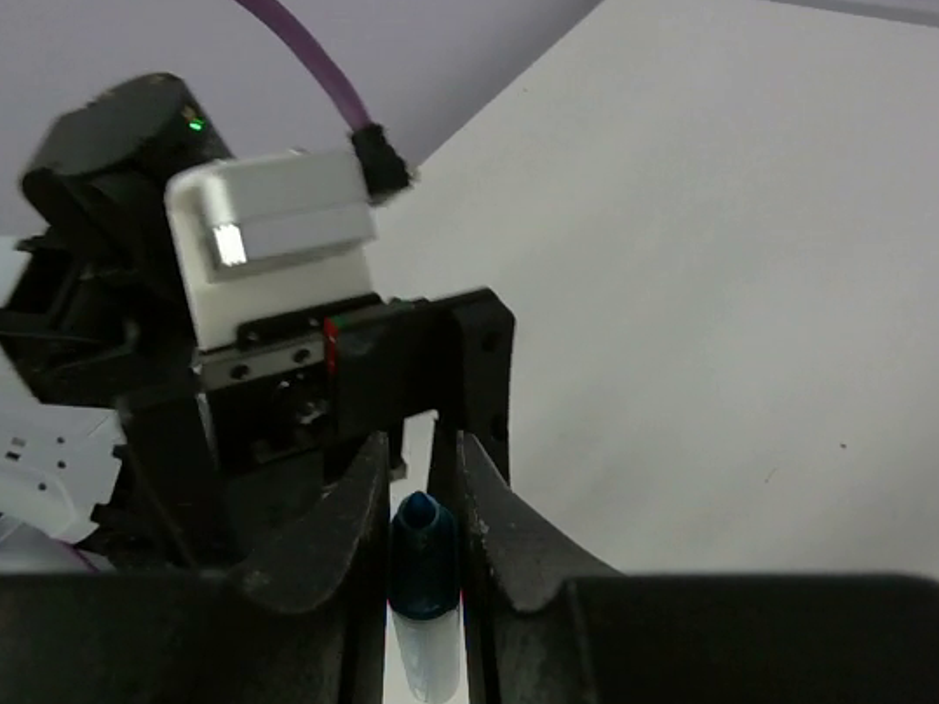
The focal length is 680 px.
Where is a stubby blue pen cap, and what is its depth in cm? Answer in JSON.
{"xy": [422, 528], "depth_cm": 12.2}
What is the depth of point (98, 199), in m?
0.220
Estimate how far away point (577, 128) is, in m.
0.704
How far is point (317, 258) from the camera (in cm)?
20.1
